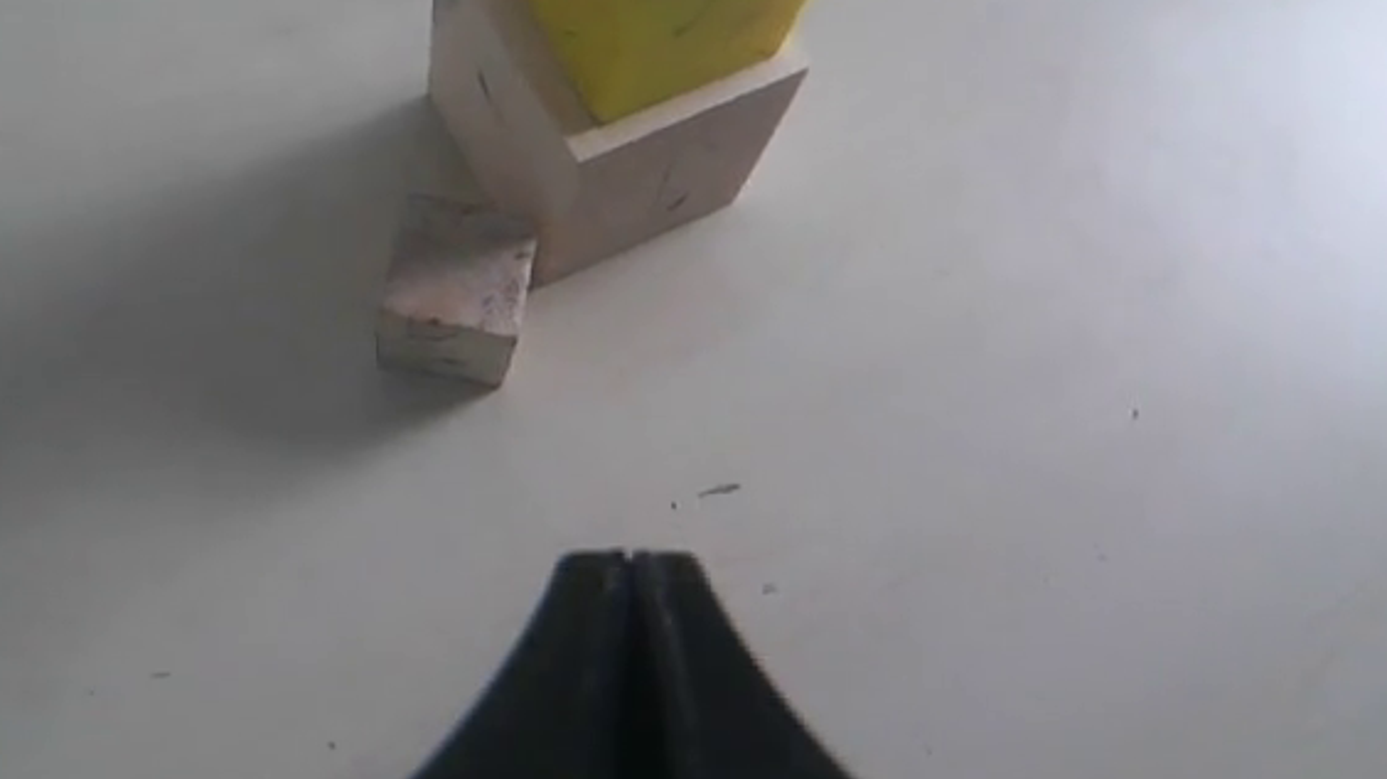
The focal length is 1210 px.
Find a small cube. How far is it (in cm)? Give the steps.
Position in the image: (461, 271)
Edges: (439, 373), (472, 205)
Span in pixels = √((472 − 439)² + (373 − 205)²) = 171 px
Actual span ≈ 5.1 cm
Distance = focal length × actual span ÷ span in pixels = 1210 × 5.1 ÷ 171 = 36.1 cm
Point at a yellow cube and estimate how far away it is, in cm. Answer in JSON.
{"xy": [645, 30], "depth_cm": 29.1}
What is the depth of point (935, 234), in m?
0.425
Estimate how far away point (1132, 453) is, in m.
0.405
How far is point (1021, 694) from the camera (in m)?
0.364
